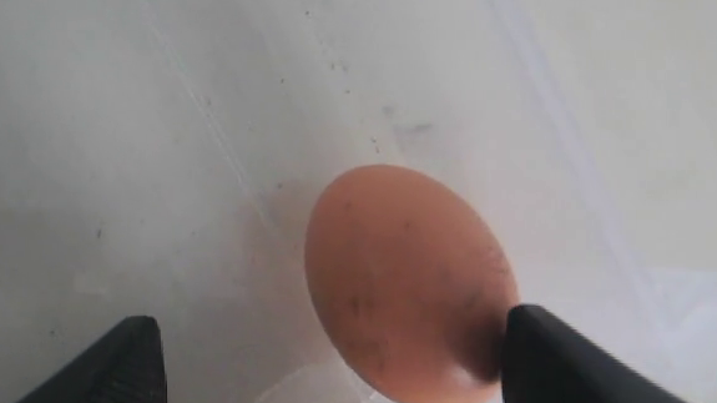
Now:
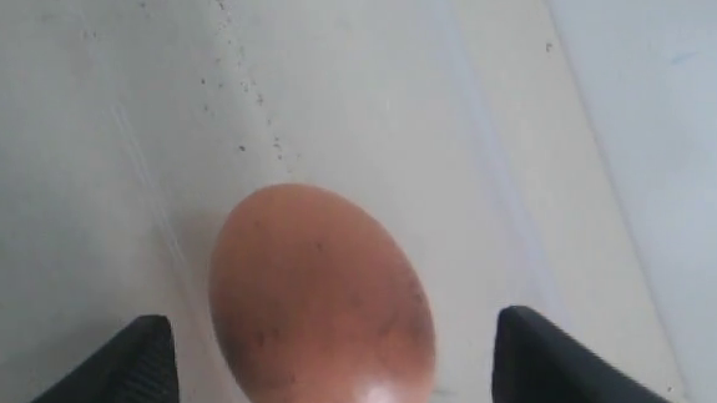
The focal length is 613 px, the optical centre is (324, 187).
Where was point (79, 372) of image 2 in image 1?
on the gripper
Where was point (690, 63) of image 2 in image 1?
out of view
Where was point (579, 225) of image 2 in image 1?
[672, 5]
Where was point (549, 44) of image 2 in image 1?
out of view
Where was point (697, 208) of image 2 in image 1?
out of view
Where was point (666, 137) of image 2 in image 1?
out of view
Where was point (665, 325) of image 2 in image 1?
out of view
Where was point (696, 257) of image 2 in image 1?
out of view
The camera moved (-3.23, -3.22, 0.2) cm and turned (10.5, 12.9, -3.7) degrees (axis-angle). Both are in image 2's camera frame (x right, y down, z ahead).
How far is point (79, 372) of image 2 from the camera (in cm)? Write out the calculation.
Match in image 1: it moves with the camera, so can't triangulate
Depth by eye ≈ 9.4 cm
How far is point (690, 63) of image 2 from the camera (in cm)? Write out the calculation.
Match in image 1: out of view, so can't triangulate
Depth by eye ≈ 24.5 cm
